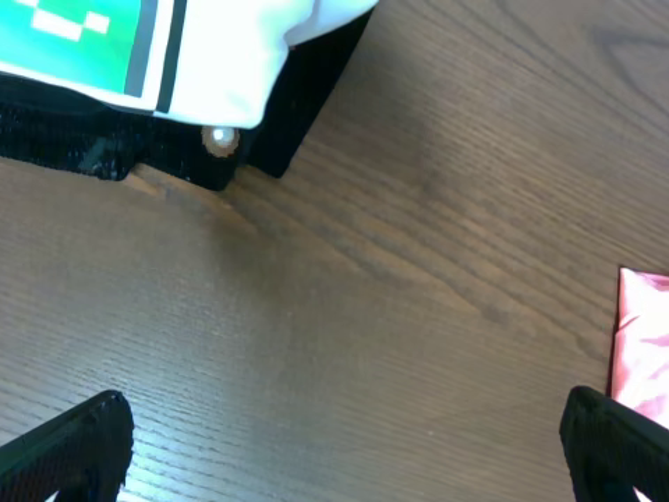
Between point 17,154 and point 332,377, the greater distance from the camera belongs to point 332,377.
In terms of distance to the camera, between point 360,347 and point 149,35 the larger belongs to point 360,347.
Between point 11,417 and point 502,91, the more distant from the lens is point 502,91.
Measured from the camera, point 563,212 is 336 mm away.
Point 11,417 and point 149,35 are 209 mm apart.
